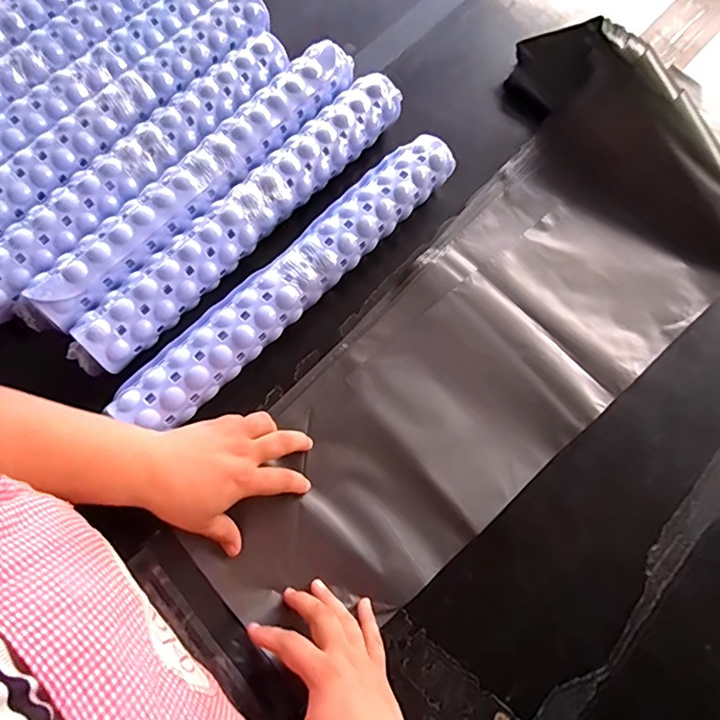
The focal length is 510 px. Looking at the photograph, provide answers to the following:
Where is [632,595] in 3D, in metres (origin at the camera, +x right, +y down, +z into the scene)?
(0.254, 0.223, 0.502)

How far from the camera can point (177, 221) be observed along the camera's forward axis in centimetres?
53.3

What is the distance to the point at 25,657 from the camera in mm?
209

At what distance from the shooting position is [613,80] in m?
0.623

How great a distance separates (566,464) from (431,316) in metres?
0.201

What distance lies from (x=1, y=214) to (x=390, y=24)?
0.548 meters

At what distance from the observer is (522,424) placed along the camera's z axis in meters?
0.541

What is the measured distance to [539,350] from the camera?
0.567m

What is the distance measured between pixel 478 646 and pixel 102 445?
0.375 m

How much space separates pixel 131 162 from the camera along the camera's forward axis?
533mm

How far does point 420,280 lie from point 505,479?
228 millimetres

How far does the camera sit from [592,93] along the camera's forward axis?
0.637m

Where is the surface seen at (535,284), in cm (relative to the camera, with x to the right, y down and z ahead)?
(19.2, -8.2, 59.1)

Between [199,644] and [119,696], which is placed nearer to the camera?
[119,696]

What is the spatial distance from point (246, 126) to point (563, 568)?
0.559 meters

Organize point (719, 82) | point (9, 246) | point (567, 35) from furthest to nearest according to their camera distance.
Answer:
1. point (719, 82)
2. point (567, 35)
3. point (9, 246)

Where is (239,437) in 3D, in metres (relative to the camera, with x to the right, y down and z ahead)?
(-0.108, 0.069, 0.444)

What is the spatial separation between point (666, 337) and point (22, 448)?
626 millimetres

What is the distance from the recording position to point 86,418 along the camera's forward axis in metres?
0.378

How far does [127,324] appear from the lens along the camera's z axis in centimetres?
48.0

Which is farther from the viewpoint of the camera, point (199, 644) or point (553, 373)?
point (553, 373)

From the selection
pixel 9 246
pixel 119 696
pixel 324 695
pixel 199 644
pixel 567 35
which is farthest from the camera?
pixel 567 35

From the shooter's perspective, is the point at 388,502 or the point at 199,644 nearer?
the point at 199,644
